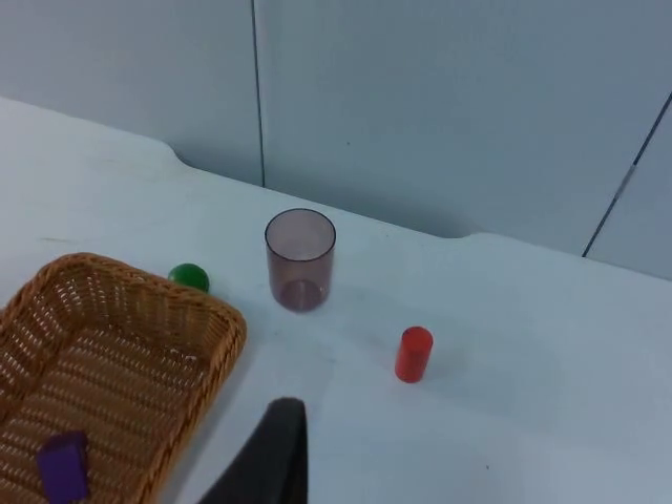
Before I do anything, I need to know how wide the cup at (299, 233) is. 0.062 metres.
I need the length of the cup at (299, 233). 0.110 metres.
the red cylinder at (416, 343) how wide 0.029 metres.
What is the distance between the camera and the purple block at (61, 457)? 0.525 metres.
